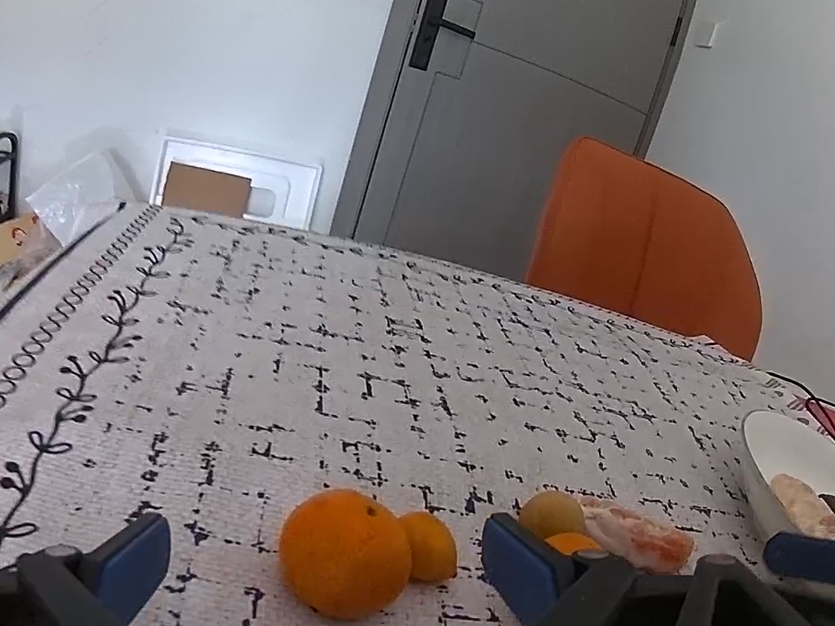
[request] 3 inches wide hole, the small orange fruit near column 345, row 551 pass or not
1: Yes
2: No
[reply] 1
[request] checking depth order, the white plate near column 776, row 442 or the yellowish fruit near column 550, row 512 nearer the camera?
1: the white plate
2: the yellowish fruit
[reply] 2
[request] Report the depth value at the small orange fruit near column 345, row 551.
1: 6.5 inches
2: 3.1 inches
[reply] 1
